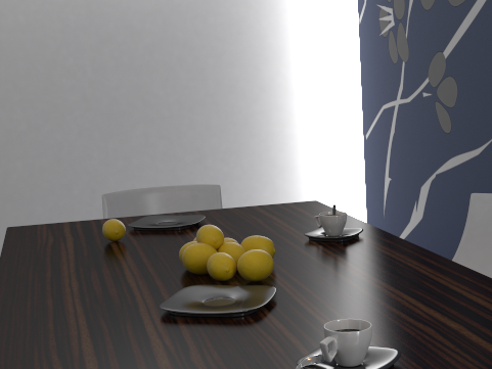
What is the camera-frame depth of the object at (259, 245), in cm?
234.8
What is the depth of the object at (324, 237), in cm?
267.6
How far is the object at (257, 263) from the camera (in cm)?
216.8
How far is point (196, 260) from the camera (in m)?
2.229
